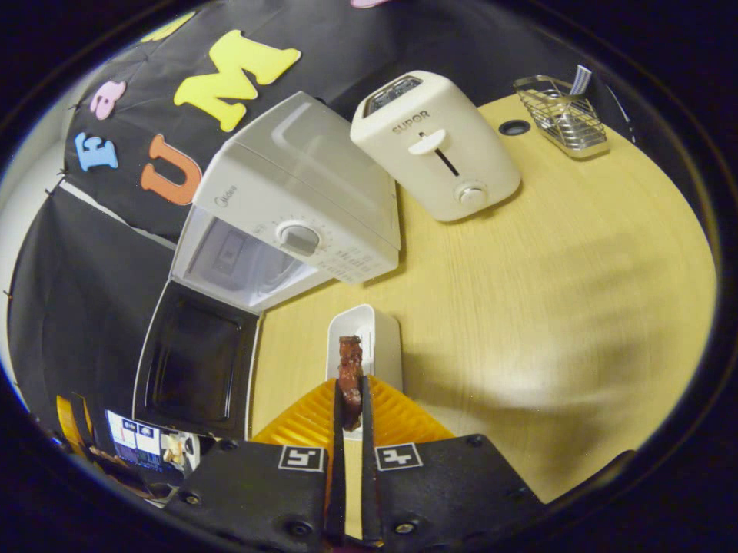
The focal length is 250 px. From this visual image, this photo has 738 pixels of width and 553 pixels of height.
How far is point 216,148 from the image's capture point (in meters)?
0.553

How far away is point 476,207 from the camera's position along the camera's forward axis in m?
0.248

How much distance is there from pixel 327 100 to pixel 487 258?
569 mm

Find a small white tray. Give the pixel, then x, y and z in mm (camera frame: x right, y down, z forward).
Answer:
(377, 338), at (9, 63, 217)

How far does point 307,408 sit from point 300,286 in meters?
0.316

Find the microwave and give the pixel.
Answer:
[308, 192]

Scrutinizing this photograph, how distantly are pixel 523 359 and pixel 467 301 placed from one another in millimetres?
89

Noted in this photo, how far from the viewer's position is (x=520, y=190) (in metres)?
0.242

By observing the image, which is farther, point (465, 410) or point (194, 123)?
point (194, 123)

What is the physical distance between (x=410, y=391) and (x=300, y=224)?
0.698ft

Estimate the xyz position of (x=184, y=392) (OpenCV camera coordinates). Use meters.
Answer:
(-0.343, 0.252, 0.322)

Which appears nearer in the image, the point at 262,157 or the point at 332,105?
the point at 262,157

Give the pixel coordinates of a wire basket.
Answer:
[562, 115]

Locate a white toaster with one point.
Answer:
(435,146)

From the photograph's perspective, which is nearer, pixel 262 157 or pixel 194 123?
pixel 262 157

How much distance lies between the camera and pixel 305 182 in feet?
0.694

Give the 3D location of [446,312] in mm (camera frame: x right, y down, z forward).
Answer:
(80, 42, 241)

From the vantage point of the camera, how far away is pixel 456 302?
240 mm

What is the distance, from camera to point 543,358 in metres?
0.152

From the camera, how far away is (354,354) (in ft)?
0.487

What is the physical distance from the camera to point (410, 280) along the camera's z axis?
296 mm
